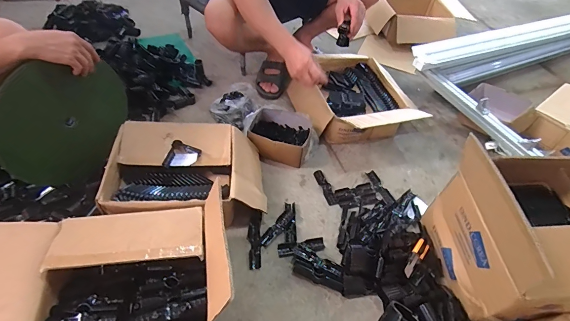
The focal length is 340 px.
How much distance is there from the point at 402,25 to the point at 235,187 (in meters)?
1.267

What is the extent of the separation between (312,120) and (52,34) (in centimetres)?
75.8

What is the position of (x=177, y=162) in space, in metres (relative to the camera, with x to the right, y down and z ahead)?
(-0.304, 0.006, 0.963)

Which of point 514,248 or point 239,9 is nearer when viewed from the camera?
point 514,248

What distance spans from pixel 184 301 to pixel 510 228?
2.083ft

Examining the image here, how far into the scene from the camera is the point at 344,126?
1136mm

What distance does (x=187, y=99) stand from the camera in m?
1.262

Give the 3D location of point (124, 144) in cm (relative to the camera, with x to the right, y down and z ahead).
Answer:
(-44.4, -4.4, 94.2)

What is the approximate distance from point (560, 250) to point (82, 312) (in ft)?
3.187

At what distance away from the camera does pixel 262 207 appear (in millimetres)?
922

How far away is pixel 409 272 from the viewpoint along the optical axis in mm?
832

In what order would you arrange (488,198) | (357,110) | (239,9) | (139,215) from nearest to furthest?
(488,198), (139,215), (239,9), (357,110)

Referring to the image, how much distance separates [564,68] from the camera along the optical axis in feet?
5.572

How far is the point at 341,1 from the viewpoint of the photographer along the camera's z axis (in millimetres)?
1111

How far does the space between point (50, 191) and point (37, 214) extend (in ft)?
0.355

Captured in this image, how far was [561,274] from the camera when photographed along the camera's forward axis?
0.693 meters

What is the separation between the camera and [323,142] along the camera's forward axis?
121.3cm

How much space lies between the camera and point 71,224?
74.8 cm

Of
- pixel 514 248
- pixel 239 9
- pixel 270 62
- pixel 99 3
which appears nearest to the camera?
pixel 514 248

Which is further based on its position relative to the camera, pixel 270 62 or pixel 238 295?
pixel 270 62

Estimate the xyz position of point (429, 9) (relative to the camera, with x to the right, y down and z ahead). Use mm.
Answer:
(787, -819, 1848)

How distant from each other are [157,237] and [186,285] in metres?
0.122

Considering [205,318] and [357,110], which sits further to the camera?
[357,110]
